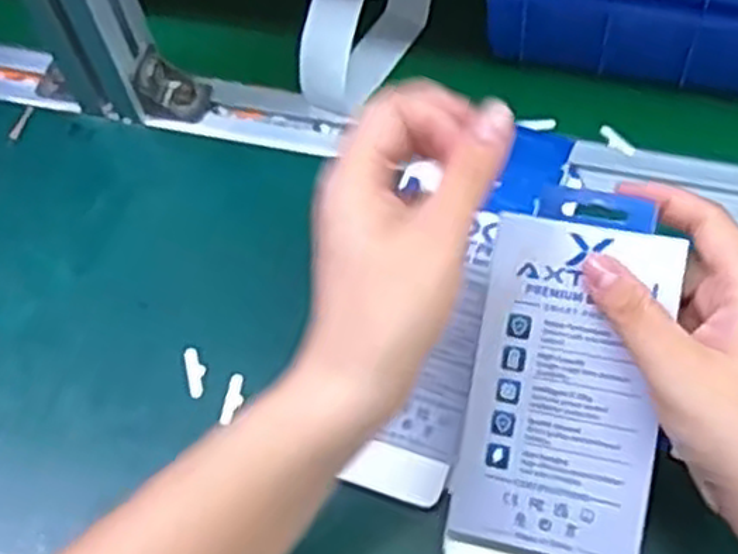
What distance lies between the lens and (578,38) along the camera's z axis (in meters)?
0.521

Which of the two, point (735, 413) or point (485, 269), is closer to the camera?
point (735, 413)

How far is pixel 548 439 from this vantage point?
0.384 m

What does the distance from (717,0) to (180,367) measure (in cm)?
33.7

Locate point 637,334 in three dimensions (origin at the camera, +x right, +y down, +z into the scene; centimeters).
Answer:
(10.3, 2.2, 35.4)

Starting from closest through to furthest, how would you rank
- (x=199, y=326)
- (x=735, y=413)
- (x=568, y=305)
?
(x=735, y=413) → (x=568, y=305) → (x=199, y=326)

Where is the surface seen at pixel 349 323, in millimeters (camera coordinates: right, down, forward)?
(-7, 17, 340)

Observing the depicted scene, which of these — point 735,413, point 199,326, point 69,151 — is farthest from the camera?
point 69,151

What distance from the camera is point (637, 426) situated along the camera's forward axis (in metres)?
0.372

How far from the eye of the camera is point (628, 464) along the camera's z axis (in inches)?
14.71

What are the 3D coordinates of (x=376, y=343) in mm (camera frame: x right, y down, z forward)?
(3, 24, 338)

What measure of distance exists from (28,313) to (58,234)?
0.047 metres

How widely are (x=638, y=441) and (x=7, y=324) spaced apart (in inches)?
12.82

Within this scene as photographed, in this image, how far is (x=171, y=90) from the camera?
55.4cm

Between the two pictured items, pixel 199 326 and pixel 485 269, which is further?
pixel 199 326

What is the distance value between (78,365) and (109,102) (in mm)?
159

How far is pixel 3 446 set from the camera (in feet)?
1.548

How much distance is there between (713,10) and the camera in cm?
48.2

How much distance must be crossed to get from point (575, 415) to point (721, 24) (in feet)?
0.796

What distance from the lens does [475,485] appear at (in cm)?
39.4

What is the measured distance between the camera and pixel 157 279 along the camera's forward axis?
50.2cm

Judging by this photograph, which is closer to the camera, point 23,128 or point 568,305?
point 568,305

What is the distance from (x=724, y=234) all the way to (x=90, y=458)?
310 millimetres
